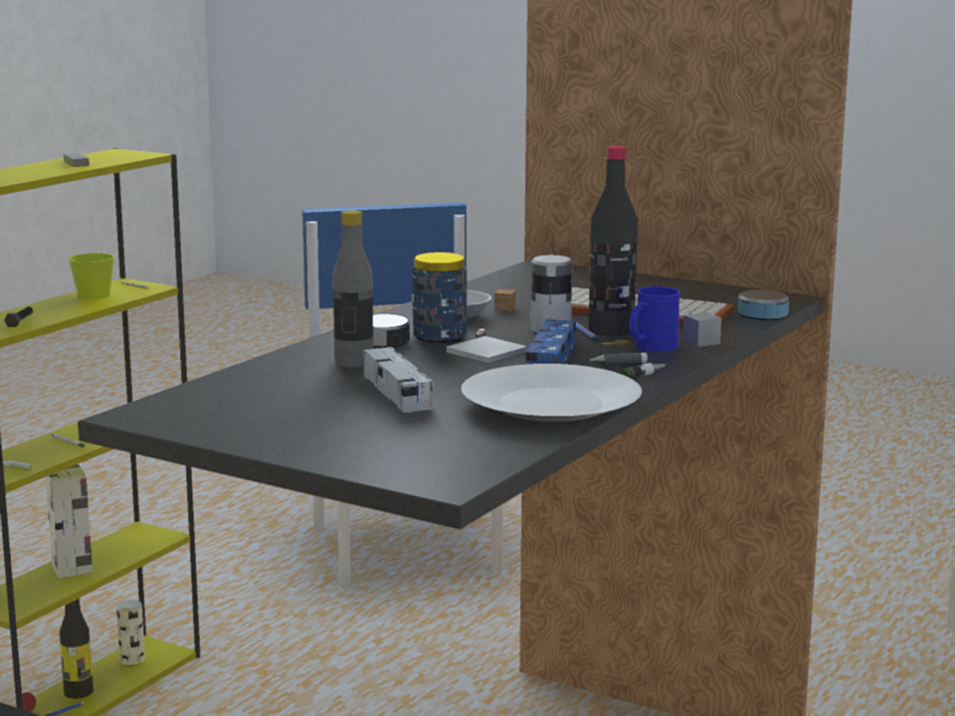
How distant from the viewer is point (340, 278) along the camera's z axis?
235.6cm

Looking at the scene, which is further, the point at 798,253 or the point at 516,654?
the point at 516,654

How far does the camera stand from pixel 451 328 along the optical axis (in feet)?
8.251

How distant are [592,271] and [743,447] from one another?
24.12 inches

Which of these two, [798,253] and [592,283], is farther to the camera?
[798,253]

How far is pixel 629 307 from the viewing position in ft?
8.423

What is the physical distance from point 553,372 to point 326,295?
179.0 centimetres

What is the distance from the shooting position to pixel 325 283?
13.139 ft

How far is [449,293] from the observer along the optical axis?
8.196 feet

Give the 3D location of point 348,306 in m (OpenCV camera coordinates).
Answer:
(-0.192, -0.076, 2.363)

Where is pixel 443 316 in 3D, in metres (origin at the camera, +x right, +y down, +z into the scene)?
(-0.054, -0.065, 2.506)

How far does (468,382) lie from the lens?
2229 mm

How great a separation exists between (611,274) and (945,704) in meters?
1.334

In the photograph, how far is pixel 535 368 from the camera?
7.572 feet

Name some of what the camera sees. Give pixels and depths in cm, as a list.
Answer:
- jar (439, 297): 249.7 cm
- cube (701, 329): 250.1 cm

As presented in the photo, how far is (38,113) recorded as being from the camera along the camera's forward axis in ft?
19.986

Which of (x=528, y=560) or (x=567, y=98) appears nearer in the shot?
(x=567, y=98)

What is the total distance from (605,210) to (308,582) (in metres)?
1.645
